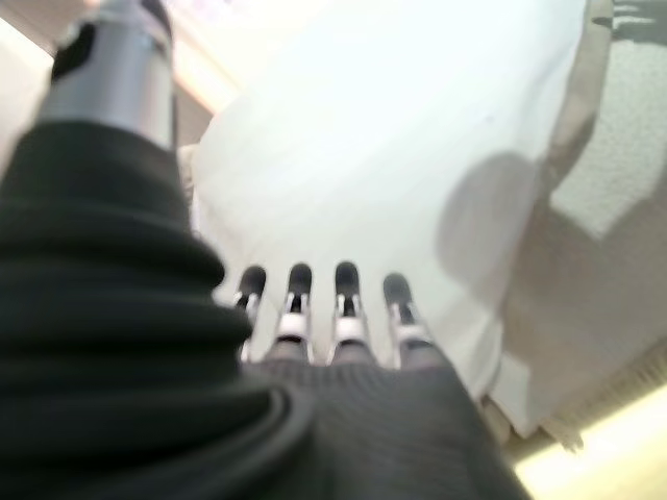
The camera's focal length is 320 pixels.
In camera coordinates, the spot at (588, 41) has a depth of sixteen inches.
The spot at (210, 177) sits thirty-four inches from the camera.
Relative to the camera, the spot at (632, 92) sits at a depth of fifteen inches.
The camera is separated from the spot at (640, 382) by fifteen inches.
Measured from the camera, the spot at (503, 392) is fifteen inches away.
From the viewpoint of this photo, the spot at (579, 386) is fifteen inches away.
